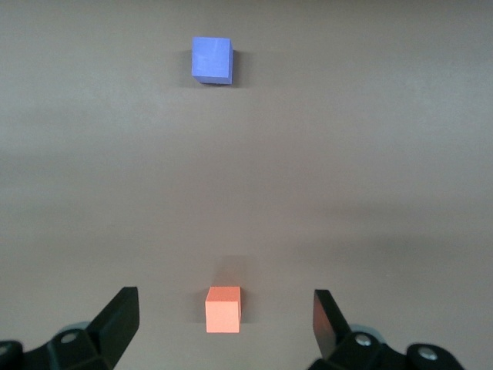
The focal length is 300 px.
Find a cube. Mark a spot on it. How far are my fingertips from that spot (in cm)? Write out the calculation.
Where the fingertips would meet: at (228, 294), depth ≈ 16.4 cm
Cube: at (223, 304), depth ≈ 54.8 cm
Forward = object depth - fingertip depth = 54.8 - 16.4 = 38.4 cm
Right of the fingertips ≈ -3.5 cm
Down from the fingertips ≈ 15.7 cm
Total distance = √(forward² + right² + down²) = √(38.4² + (-3.5)² + 15.7²) = 41.6 cm
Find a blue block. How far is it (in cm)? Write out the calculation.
Location: (211, 52)
Edge pixels: (191, 60), (231, 61)
Span in pixels = √((231 - 191)² + (61 - 60)²) = 40 px
Physical span ≈ 6.5 cm
Distance from the camera = focal length × physical span / span in pixels = 300 × 6.5 / 40 = 48.8 cm
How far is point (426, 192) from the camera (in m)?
0.56
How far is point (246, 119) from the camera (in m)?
0.54
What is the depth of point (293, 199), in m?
0.57
